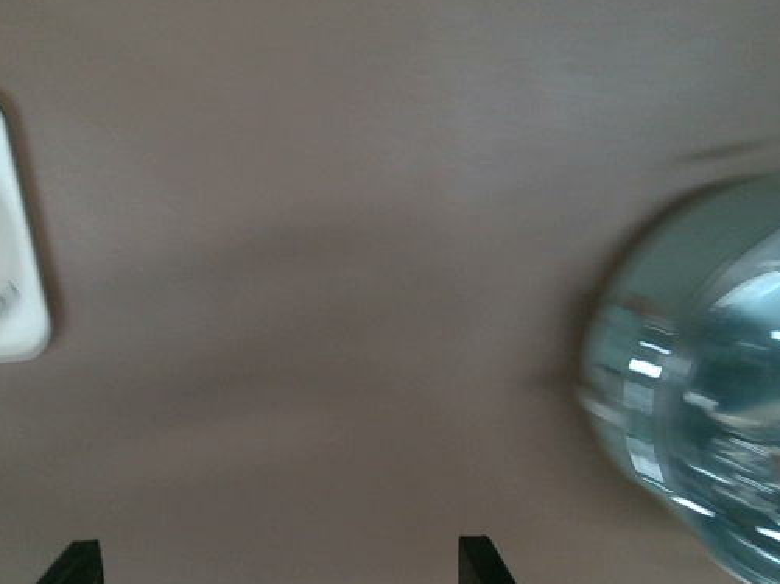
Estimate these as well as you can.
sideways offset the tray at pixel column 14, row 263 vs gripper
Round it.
24 cm to the left
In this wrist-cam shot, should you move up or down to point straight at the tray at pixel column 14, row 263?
up
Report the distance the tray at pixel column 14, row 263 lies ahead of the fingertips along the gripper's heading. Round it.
34 cm
